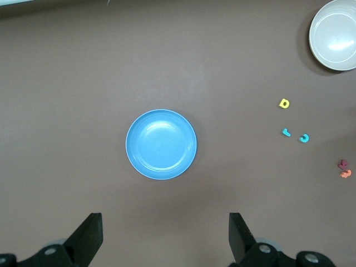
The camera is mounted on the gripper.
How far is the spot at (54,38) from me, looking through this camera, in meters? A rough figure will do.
0.60
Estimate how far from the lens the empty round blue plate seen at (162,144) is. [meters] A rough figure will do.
0.62
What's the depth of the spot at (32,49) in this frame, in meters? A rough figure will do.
0.60
